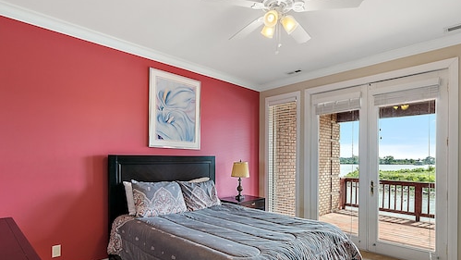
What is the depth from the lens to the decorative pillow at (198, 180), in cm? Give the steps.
Edge pixels: (189, 182), (209, 178)
Physical size parallel to the image plane ≈ 30.8 cm
Apparent size = √((209 - 189)² + (182 - 178)²) = 20 px
Focal length ≈ 260 px
Distance = focal length · physical size / apparent size = 260 · 30.8 / 20 = 400.4 cm
